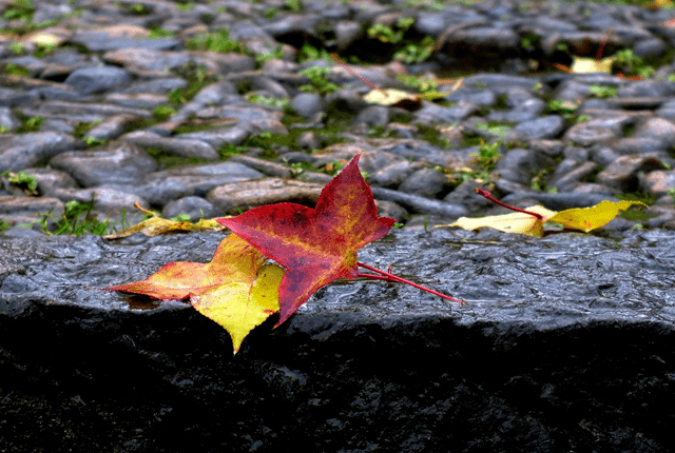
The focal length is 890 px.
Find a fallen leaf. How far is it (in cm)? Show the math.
Position in the image: (547, 217)
Edges: (434, 228), (644, 204)
Apparent size = sqrt((644 - 434)^2 + (228 - 204)^2) = 211 px
Physical size ≈ 13.7 cm
Depth = focal length * physical size / apparent size = 890 * 13.7 / 211 = 57.8 cm
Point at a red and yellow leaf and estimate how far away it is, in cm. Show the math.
Position in the image: (315, 235)
Edges: (271, 258), (372, 201)
Apparent size = sqrt((372 - 271)^2 + (258 - 201)^2) = 116 px
Physical size ≈ 5.7 cm
Depth = focal length * physical size / apparent size = 890 * 5.7 / 116 = 43.7 cm
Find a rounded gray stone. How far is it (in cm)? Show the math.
Position in the image: (97, 79)
Edges: (64, 82), (130, 76)
Apparent size = sqrt((130 - 64)^2 + (82 - 76)^2) = 66 px
Physical size ≈ 8.1 cm
Depth = focal length * physical size / apparent size = 890 * 8.1 / 66 = 109.2 cm
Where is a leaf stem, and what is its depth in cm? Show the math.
Position in the image: (402, 281)
Edges: (357, 263), (463, 302)
Apparent size = sqrt((463 - 357)^2 + (302 - 263)^2) = 113 px
Physical size ≈ 6.1 cm
Depth = focal length * physical size / apparent size = 890 * 6.1 / 113 = 48.0 cm
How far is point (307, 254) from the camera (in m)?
0.436
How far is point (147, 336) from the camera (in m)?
0.461
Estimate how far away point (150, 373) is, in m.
0.465
